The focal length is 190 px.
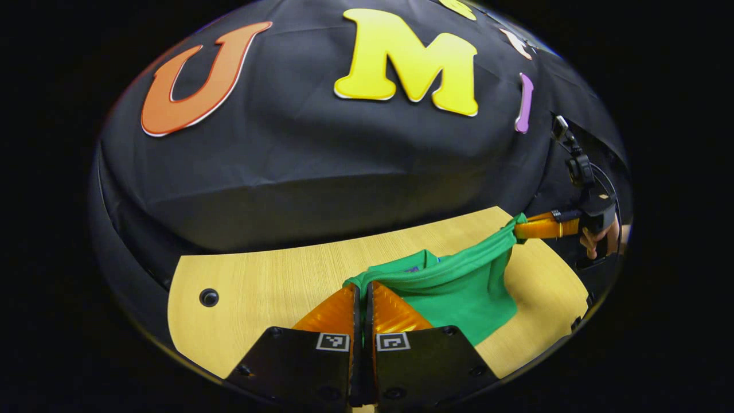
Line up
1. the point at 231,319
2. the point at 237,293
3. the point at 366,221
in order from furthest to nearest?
the point at 366,221 > the point at 237,293 > the point at 231,319

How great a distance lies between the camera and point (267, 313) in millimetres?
238

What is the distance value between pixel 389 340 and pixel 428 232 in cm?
43.5

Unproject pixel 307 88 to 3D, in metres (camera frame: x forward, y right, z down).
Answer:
(0.230, -0.097, -0.231)

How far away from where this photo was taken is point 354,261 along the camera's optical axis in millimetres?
373

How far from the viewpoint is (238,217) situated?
0.305m

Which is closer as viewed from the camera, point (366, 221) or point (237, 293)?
point (237, 293)

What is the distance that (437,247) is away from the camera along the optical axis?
416 mm

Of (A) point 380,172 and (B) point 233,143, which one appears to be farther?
(A) point 380,172

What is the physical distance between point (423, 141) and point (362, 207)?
0.675 ft

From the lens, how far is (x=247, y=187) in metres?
0.280

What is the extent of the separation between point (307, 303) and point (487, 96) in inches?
26.61

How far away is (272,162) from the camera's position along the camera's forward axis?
0.277 metres

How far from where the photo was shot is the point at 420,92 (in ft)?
0.922

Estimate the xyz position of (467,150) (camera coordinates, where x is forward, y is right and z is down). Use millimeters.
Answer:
(388, 255, -170)

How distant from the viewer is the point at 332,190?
34.4 centimetres

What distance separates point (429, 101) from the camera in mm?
299

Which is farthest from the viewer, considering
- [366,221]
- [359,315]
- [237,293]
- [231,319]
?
[366,221]

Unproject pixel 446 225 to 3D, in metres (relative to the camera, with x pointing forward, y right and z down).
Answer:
(0.493, 0.232, 0.049)

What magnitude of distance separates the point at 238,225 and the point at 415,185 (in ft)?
1.312

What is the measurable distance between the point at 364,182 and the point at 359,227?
13.1 cm

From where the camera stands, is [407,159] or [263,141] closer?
[263,141]

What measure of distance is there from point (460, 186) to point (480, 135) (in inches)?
6.84
